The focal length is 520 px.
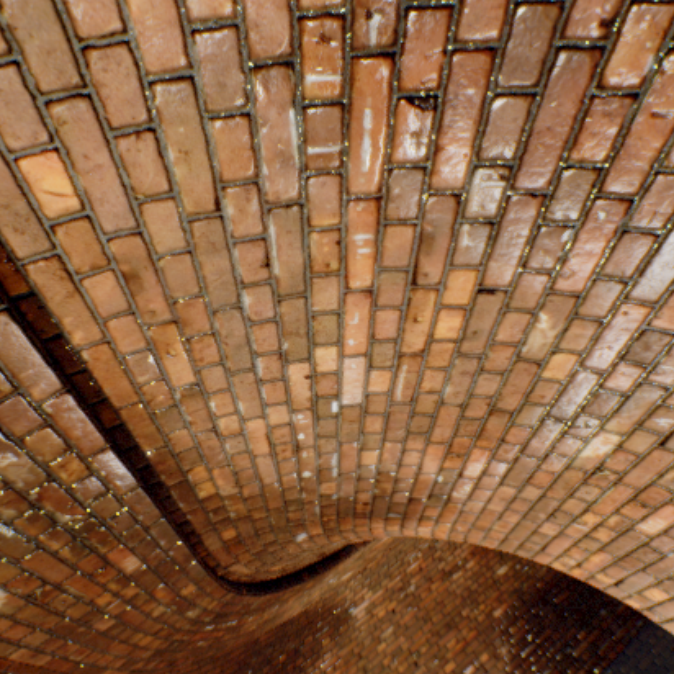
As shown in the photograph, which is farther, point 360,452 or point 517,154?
point 360,452

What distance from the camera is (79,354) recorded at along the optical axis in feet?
4.46

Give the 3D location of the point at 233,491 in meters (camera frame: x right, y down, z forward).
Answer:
(-0.49, 0.72, 2.36)

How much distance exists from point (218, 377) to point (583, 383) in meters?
1.19

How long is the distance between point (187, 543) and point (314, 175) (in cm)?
185

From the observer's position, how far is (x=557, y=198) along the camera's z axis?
1.25 meters

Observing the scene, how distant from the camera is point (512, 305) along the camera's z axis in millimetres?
1536

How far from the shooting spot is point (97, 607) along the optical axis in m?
2.16

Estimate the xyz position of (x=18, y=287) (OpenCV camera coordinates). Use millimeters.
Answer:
(-720, -111, 1138)

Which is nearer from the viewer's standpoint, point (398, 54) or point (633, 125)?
point (398, 54)

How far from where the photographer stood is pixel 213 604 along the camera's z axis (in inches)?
123

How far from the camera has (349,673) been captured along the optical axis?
5.84 meters

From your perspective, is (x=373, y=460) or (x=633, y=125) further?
(x=373, y=460)

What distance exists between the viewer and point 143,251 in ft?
3.97

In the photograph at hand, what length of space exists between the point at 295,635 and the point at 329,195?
5345mm

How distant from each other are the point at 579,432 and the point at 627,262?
0.83m

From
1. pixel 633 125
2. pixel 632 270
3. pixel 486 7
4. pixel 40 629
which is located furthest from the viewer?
pixel 40 629

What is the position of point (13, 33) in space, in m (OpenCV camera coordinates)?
(-0.52, -0.48, 0.82)

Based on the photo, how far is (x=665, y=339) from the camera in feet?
5.02

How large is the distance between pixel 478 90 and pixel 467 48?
0.09 meters

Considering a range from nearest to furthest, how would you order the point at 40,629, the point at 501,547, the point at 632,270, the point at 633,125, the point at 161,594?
1. the point at 633,125
2. the point at 632,270
3. the point at 40,629
4. the point at 161,594
5. the point at 501,547

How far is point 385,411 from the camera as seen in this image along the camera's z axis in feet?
6.65

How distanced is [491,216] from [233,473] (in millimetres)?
1518
